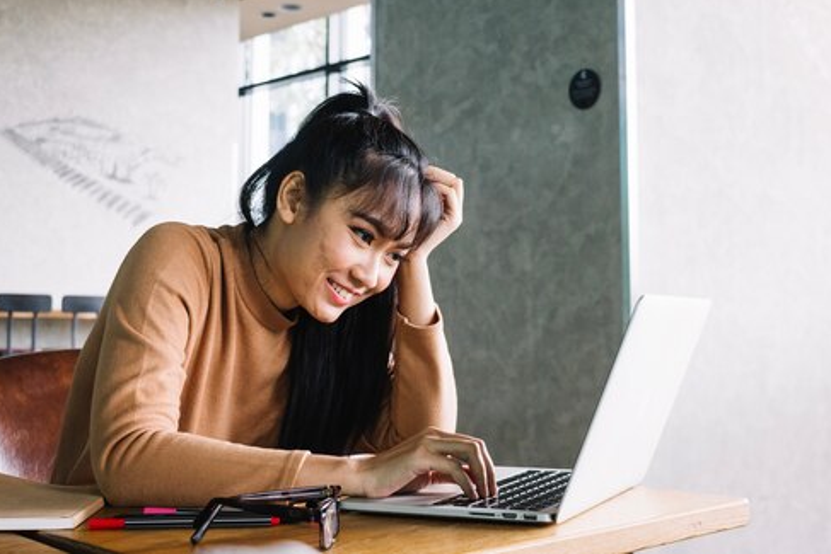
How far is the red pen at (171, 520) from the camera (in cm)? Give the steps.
Opposite edges: (85, 522), (280, 519)
Physical size across the line of sight ≈ 18.1 cm
Apparent size = √((280 − 85)² + (522 − 519)²) = 195 px
Focal length ≈ 1100 px
Distance from the camera = focal length × physical size / apparent size = 1100 × 18.1 / 195 = 102.1 cm
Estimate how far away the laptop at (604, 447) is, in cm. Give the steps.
Opposite edges: (391, 514), (706, 299)
Physical size across the line of sight ≈ 39.2 cm
Apparent size = √((706 − 391)² + (514 − 299)²) = 381 px
Distance from the camera = focal length × physical size / apparent size = 1100 × 39.2 / 381 = 113.2 cm
